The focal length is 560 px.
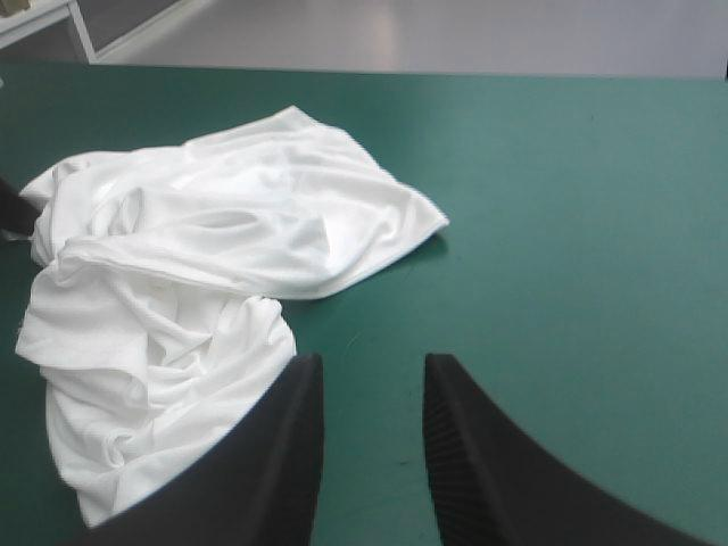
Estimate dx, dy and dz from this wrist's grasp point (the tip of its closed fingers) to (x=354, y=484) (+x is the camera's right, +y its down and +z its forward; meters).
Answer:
(-0.006, 0.093, 0.174)

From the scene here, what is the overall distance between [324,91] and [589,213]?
0.383m

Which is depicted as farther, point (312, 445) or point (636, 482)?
point (636, 482)

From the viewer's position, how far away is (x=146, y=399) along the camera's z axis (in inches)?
12.09

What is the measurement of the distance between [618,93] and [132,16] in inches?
133.72

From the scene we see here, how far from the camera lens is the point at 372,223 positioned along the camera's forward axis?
465 millimetres

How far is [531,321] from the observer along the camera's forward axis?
381mm

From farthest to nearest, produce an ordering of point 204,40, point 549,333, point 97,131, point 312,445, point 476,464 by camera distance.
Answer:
point 204,40 → point 97,131 → point 549,333 → point 312,445 → point 476,464

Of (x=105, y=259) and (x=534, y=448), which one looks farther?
(x=105, y=259)

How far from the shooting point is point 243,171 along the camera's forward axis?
1.797 ft

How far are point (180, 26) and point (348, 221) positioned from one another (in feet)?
11.056

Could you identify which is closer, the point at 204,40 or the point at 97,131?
the point at 97,131

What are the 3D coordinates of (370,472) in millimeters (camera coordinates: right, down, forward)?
(4, 121, 301)

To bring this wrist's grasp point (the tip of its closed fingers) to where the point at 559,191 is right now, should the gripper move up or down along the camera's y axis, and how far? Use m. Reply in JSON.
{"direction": "up", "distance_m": 0.081}

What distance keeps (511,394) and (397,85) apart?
0.490m

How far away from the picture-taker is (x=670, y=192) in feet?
1.617

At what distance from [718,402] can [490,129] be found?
36.6 cm

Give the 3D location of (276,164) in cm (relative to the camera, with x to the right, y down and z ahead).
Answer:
(-8.5, -8.2, 56.0)

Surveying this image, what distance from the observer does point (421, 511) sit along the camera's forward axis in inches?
11.12

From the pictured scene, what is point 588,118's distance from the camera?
0.616 meters

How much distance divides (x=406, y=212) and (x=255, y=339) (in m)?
0.190

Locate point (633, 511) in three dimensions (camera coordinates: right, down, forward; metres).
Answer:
(0.032, 0.031, 0.066)

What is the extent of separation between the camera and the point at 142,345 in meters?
0.332

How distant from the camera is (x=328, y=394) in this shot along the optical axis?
0.343 meters

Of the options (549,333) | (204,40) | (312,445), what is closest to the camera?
(312,445)

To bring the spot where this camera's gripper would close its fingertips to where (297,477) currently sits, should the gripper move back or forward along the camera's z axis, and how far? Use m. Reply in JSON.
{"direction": "back", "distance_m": 0.033}

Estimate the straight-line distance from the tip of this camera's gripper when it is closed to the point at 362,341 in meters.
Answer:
0.255
